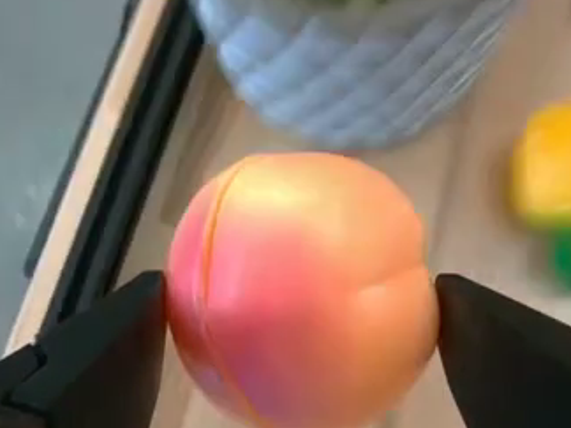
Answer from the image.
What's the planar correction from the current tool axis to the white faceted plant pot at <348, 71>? 0.8 inches right, 1.2 inches up
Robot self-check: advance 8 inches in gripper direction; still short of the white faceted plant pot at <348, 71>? no
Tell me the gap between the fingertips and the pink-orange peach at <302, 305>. approximately 0.7 inches
